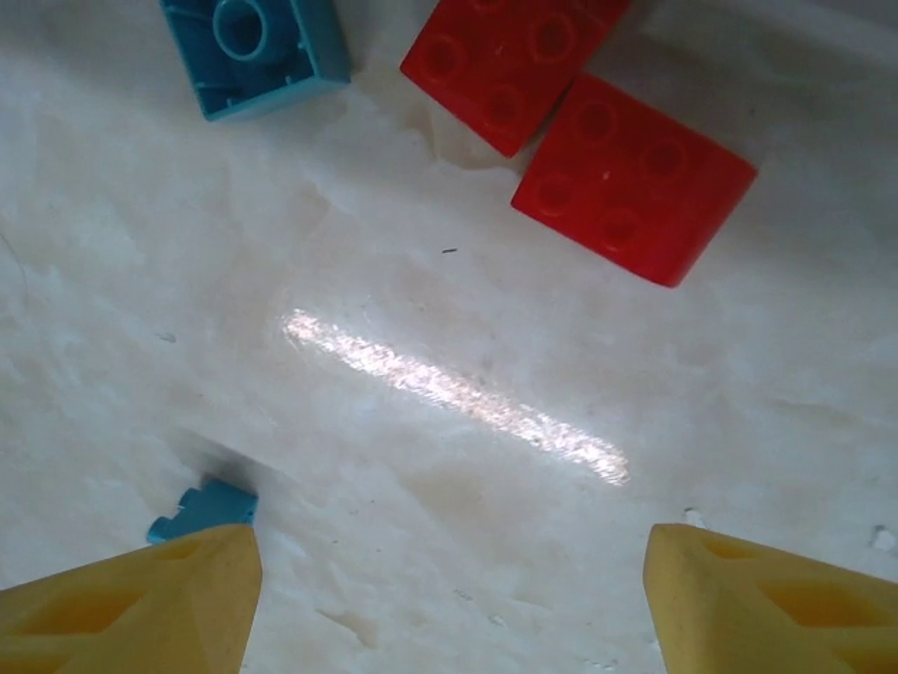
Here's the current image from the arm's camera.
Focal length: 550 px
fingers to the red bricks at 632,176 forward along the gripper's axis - 5.4 cm.
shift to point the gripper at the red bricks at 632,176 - 3.9 cm to the right, 5.3 cm up.
